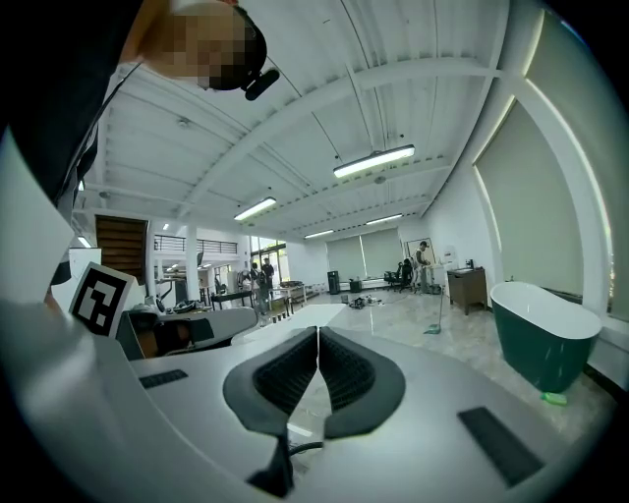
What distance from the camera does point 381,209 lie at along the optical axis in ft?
14.44

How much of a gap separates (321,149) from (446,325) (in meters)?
3.40

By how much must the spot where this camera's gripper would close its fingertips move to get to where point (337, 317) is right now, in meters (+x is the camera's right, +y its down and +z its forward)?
(0.286, 0.823, 1.841)

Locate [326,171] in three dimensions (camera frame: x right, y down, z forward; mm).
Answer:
(172, -1516, 2499)

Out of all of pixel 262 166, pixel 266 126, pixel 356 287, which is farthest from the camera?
pixel 356 287

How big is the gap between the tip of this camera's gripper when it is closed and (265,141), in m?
2.29

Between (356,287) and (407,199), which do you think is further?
(356,287)

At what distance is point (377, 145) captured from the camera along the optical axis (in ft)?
6.24

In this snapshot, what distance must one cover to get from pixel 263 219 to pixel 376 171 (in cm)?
307.1

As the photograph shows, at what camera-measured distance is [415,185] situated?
10.293 feet

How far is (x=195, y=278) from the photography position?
9.628 feet

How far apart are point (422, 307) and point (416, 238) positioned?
2525 mm

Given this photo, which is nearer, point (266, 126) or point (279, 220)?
point (266, 126)

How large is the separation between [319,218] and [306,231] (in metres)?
0.75

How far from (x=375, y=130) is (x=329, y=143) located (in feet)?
2.22

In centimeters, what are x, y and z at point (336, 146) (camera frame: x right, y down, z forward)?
(28.4, -159.0, 190.4)

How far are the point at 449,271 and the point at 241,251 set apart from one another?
600.7cm

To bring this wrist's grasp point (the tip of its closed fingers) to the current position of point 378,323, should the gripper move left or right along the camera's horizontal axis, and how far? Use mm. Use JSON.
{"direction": "right", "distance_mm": 1212}

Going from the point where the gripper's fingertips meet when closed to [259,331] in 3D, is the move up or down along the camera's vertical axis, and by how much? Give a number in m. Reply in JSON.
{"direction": "down", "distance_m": 0.875}

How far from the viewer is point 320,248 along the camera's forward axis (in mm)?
5690

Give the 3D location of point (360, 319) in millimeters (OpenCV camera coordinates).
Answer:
(949, 1451, 3073)

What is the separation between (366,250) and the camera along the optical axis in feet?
17.07

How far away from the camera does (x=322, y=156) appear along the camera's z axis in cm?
209.7

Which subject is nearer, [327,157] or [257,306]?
[327,157]

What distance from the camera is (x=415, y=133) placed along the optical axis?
1578mm

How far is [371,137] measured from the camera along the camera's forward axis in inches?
58.61

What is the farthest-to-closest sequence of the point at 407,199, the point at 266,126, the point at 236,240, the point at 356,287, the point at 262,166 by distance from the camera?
1. the point at 356,287
2. the point at 236,240
3. the point at 407,199
4. the point at 262,166
5. the point at 266,126
